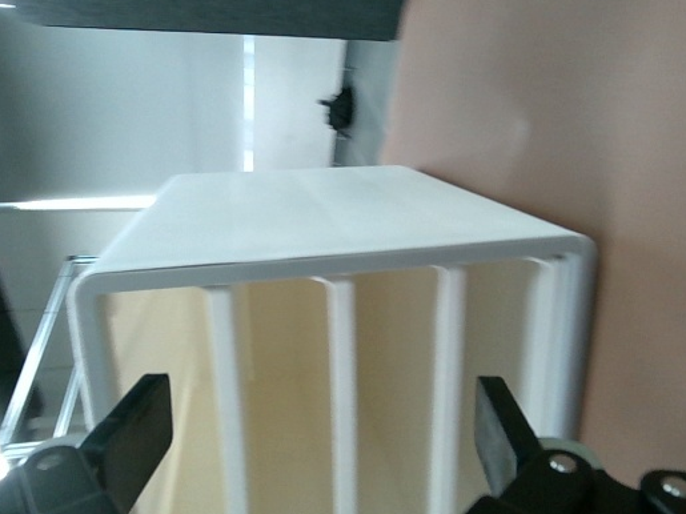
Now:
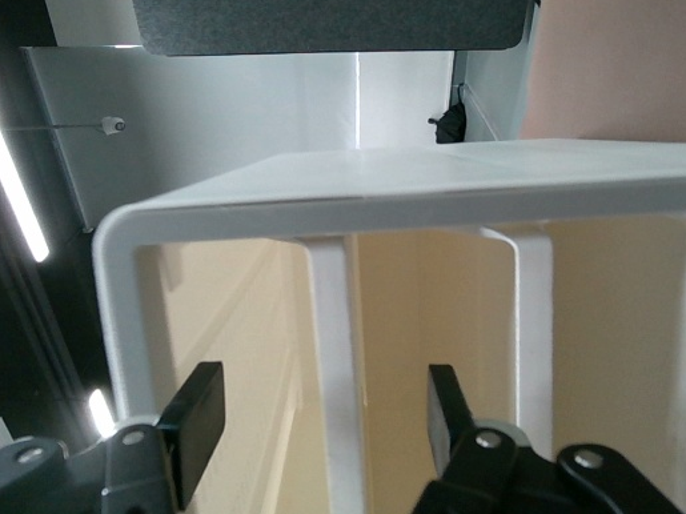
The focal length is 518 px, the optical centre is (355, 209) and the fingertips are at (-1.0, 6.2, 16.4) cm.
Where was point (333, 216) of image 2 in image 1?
[222, 273]
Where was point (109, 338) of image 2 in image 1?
[80, 365]
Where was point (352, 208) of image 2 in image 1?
[233, 268]
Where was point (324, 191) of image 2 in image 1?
[216, 256]
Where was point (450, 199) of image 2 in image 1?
[292, 264]
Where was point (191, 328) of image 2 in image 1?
[123, 337]
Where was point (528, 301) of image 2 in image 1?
[339, 323]
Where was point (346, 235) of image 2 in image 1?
[231, 284]
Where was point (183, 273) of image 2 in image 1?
[120, 302]
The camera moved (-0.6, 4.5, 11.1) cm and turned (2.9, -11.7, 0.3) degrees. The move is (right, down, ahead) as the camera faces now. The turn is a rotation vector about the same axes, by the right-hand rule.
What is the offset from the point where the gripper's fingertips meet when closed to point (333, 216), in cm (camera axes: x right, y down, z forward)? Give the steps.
Same point in image 1: (222, 273)
Lens distortion: small
Without the rotation = (222, 273) rotated by (-2.9, 11.7, -0.3) degrees = (330, 298)
Shift in y = 298 - 216 = 82 px
Pixels from centre = 298 - 209 = 89 px
Depth = (focal length * move down - pixels from centre * move ahead) / shift = (518 * 4.5 - 89 * 11.1) / 82 = (2331 - 987.9) / 82 = 1343.1 / 82 = 16.4 cm
Right of the camera = (x - centre x) * depth / focal length = (333 - 355) * 16.4 / 518 = -0.7 cm
Down from the camera = (y - centre y) * depth / focal length = (216 - 209) * 16.4 / 518 = 0.2 cm
From the fingertips = (right, down, depth) - fingertips = (-0.7, 0.2, 16.4) - (-1.0, 6.2, 16.4) = (0.3, -6.0, 0.0) cm
Between the fingers? no
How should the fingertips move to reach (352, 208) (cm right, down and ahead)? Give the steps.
Same point in image 1: (233, 268)
Lens distortion: small
Without the rotation = (233, 268) rotated by (-2.9, 11.7, -0.3) degrees = (341, 293)
Shift in y = 293 - 208 = 85 px
Pixels from centre = 293 - 209 = 84 px
Depth = (focal length * move down - pixels from centre * move ahead) / shift = (518 * 4.5 - 84 * 11.1) / 85 = (2331 - 932.4) / 85 = 1398.6 / 85 = 16.5 cm
Right of the camera = (x - centre x) * depth / focal length = (352 - 355) * 16.5 / 518 = -0.1 cm
Down from the camera = (y - centre y) * depth / focal length = (208 - 209) * 16.5 / 518 = 0.0 cm
From the fingertips = (right, down, depth) - fingertips = (-0.1, 0.0, 16.5) - (-1.0, 6.2, 16.4) = (0.9, -6.2, 0.1) cm
Between the fingers? no
